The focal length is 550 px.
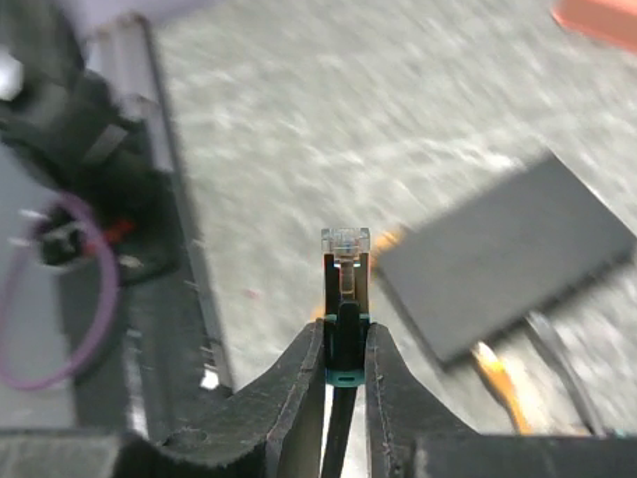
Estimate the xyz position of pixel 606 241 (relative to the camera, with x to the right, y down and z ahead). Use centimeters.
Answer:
(19.5, 0.1, 35.6)

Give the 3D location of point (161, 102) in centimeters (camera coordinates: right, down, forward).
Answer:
(-16.9, -14.6, 61.8)

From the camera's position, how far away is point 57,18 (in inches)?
16.24

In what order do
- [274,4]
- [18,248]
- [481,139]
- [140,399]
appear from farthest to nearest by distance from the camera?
[274,4]
[18,248]
[481,139]
[140,399]

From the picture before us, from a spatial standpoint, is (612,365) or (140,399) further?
(140,399)

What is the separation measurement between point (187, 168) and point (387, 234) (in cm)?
22.4

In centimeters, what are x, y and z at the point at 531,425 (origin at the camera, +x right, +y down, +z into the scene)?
(13.6, 11.9, 33.4)

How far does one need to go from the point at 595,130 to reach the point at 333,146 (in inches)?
8.86

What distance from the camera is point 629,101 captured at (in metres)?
0.438

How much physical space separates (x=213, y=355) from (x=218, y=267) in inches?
3.18

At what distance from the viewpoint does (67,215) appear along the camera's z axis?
0.552 m

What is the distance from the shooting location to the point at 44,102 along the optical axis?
42.0cm

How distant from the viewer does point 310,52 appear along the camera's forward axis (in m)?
0.590

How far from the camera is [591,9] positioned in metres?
0.469

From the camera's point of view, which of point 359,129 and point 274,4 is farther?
point 274,4

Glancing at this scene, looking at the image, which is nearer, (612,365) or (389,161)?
(612,365)

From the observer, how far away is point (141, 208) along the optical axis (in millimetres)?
524

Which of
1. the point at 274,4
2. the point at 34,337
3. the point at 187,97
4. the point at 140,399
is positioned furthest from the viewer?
the point at 274,4

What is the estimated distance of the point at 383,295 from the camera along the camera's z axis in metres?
0.415

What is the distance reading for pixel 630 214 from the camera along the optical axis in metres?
0.386

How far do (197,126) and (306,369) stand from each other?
0.510 m

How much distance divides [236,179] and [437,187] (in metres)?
0.190
